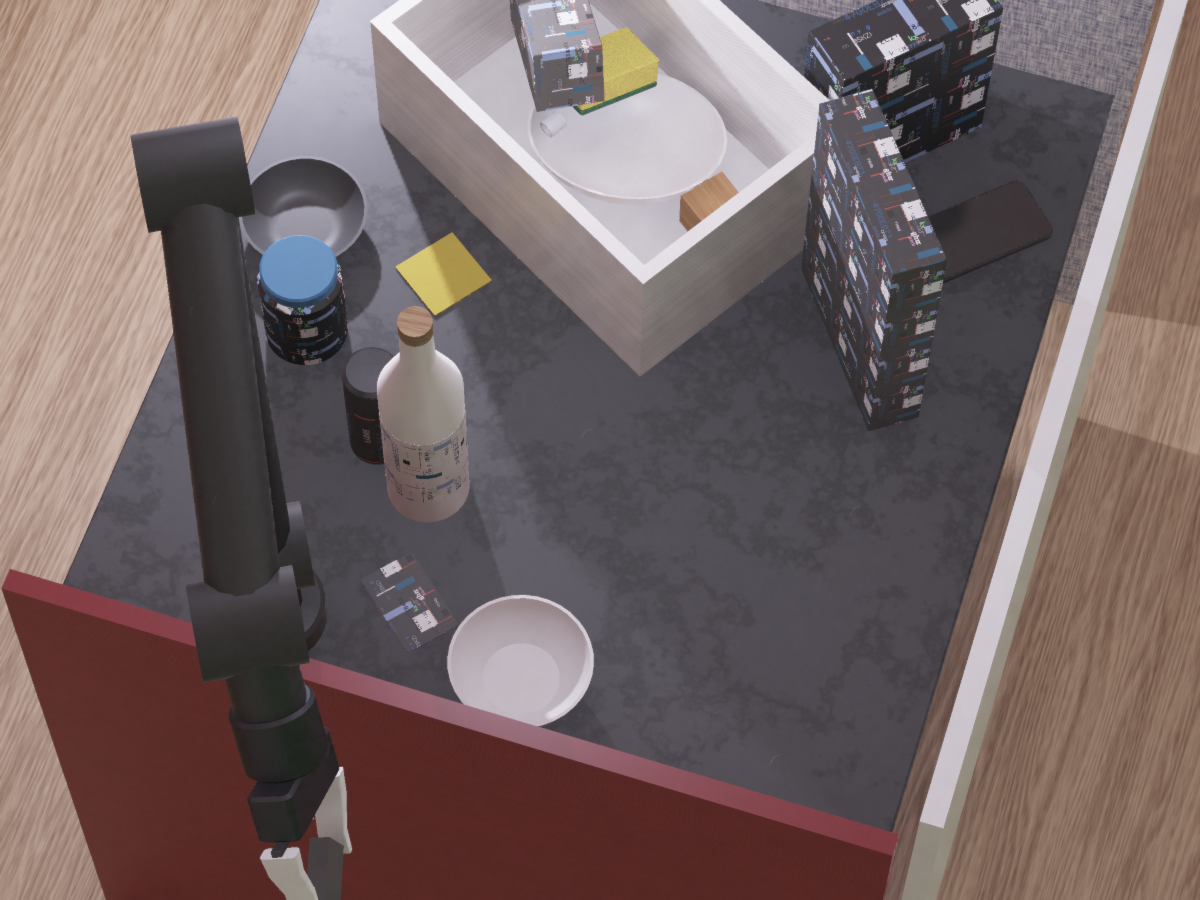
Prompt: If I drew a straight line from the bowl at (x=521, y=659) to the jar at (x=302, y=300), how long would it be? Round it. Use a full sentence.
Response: Between the bowl at (x=521, y=659) and the jar at (x=302, y=300), the distance is 0.4 m.

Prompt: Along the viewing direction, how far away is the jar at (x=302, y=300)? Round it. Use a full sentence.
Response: From the lens, the jar at (x=302, y=300) is about 3.2 m away.

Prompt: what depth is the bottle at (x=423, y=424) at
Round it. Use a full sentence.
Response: Along the camera's viewing axis, the bottle at (x=423, y=424) is 3.0 m out.

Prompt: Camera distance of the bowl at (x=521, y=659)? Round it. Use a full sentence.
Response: The bowl at (x=521, y=659) sits 3.1 m from the camera.

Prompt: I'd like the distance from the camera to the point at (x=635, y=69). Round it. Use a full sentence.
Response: The image puts the point at (x=635, y=69) at a depth of 3.3 m.

